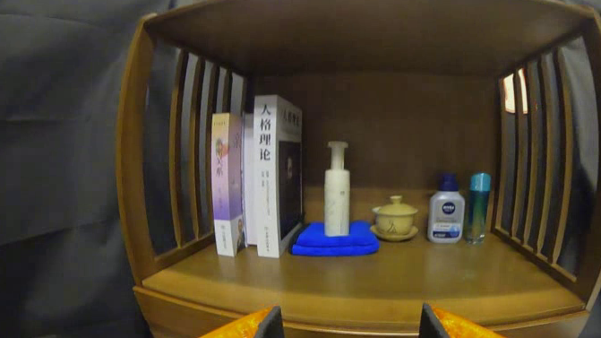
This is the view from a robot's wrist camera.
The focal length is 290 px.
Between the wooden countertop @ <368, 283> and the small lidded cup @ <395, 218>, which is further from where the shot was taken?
Between the small lidded cup @ <395, 218> and the wooden countertop @ <368, 283>, the object deeper in the scene is the small lidded cup.
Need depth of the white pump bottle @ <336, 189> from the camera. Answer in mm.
From the lens, the white pump bottle @ <336, 189> is about 474 mm away.
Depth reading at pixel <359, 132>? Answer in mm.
The distance from the camera to pixel <359, 132> is 565 mm.
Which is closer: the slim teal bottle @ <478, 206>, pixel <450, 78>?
Comparing the slim teal bottle @ <478, 206> with pixel <450, 78>, the nearer to the camera is the slim teal bottle @ <478, 206>.
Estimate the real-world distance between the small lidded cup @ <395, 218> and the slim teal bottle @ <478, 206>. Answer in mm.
The segment joining the small lidded cup @ <395, 218> and the slim teal bottle @ <478, 206> has a length of 149 mm.
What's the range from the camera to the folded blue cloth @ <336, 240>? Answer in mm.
The estimated depth of the folded blue cloth @ <336, 240> from the camera is 420 mm.
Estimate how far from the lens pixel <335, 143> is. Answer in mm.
Pixel <335, 143> sits 474 mm from the camera.
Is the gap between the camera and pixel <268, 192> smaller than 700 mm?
Yes.
